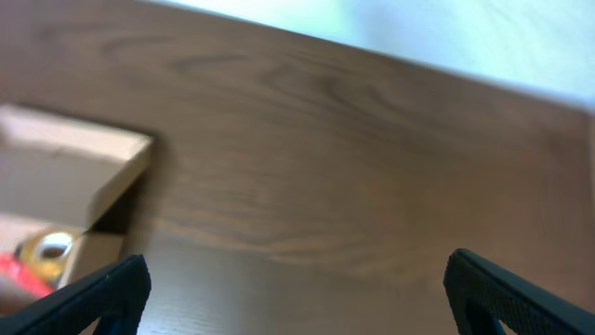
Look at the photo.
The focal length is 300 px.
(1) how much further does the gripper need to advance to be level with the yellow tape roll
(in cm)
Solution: 19.4
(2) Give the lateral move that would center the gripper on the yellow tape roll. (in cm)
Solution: 28.1 to the left
